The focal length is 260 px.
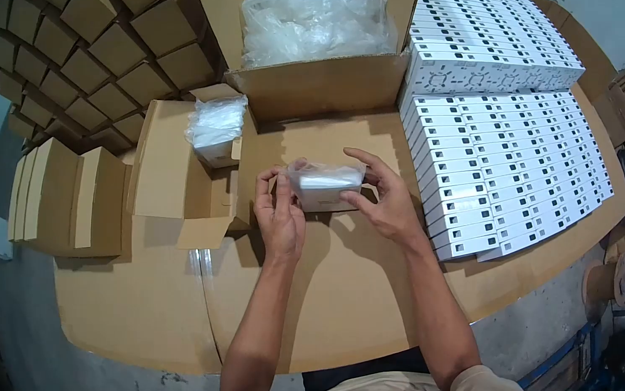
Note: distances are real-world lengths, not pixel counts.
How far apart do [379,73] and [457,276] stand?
374 millimetres

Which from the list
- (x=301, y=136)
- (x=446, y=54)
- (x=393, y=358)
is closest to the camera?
(x=446, y=54)

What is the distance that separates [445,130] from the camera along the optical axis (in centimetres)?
37.3

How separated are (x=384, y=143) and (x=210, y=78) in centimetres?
34.5

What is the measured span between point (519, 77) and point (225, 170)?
601 millimetres

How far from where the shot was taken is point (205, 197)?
1.412 feet

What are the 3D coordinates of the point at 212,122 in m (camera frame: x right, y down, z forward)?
(-0.163, -0.113, 0.384)

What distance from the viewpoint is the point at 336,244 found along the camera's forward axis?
416 mm

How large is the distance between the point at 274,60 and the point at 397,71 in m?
0.208

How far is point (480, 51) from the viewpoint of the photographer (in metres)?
0.322

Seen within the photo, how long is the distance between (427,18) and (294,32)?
241 mm

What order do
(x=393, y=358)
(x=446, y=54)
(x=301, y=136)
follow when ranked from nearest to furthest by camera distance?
(x=446, y=54) → (x=393, y=358) → (x=301, y=136)

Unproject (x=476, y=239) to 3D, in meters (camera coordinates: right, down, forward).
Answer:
(0.234, 0.068, 0.317)

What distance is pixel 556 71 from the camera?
12.75 inches

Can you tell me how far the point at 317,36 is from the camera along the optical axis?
34.0 centimetres

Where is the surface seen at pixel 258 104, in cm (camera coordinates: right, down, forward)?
(-9.8, -15.7, 42.7)

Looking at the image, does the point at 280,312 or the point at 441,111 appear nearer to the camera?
the point at 280,312

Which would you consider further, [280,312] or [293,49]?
[293,49]

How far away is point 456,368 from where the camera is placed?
0.914 ft

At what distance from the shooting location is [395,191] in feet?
1.092

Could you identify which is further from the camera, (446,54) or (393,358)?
(393,358)

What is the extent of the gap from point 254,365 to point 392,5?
62.9 cm

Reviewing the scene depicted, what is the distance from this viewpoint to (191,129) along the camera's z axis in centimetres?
37.6
